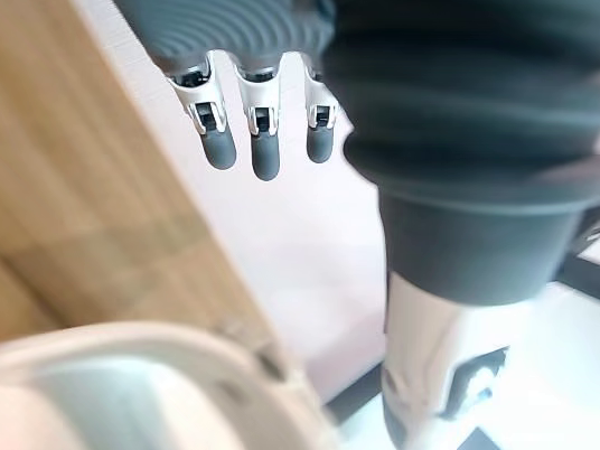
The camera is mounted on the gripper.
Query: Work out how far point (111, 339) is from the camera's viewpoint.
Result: About 111 millimetres
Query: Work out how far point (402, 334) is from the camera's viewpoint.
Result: About 80 millimetres
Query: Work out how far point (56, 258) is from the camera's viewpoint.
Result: About 104 millimetres
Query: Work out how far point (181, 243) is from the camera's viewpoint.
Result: About 123 millimetres
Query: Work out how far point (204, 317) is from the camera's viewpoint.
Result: About 136 millimetres
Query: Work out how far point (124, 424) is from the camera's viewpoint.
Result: About 123 millimetres
